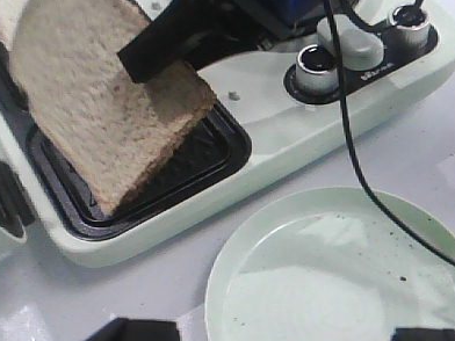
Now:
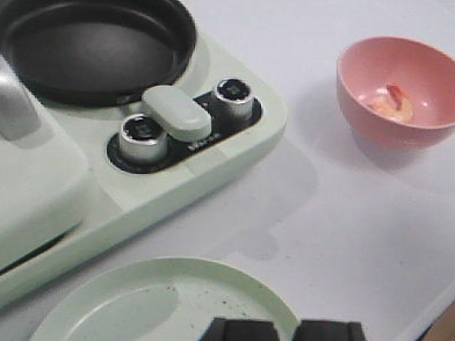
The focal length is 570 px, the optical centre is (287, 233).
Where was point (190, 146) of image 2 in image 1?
[363, 76]
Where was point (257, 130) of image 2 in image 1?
[431, 58]
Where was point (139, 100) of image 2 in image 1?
[314, 31]
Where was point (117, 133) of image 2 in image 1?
[294, 65]
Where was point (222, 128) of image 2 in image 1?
[395, 57]
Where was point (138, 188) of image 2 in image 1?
[312, 119]
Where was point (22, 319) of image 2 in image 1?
[211, 237]
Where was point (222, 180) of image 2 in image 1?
[393, 111]
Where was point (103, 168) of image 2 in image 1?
[280, 99]
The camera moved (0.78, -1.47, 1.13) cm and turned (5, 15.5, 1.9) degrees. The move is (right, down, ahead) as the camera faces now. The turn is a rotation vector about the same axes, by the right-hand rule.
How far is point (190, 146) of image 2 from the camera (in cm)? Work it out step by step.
Match in image 1: (363, 76)
Lens distortion: small
Corrected for the turn = (363, 76) rotated by (-5, -15.5, -1.9) degrees = (203, 129)
Parallax in y = 129 − 146 = -17 px
Pixels from centre = 129 − 233 = -104 px
Depth = (focal length × move down − pixels from centre × move ahead) ÷ parallax = (570 × (-1.47) − (-104) × 1.13) ÷ (-17) = (-837.9 − (-117.52)) ÷ (-17) = -720.38 ÷ (-17) = 42.4 cm
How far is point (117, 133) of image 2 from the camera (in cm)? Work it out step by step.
Match in image 1: (294, 65)
Lens distortion: small
Corrected for the turn = (294, 65) rotated by (-5, -15.5, -1.9) degrees = (133, 116)
Parallax in y = 116 − 133 = -17 px
Pixels from centre = 116 − 233 = -117 px
Depth = (focal length × move down − pixels from centre × move ahead) ÷ parallax = (570 × (-1.47) − (-117) × 1.13) ÷ (-17) = (-837.9 − (-132.21)) ÷ (-17) = -705.69 ÷ (-17) = 41.5 cm
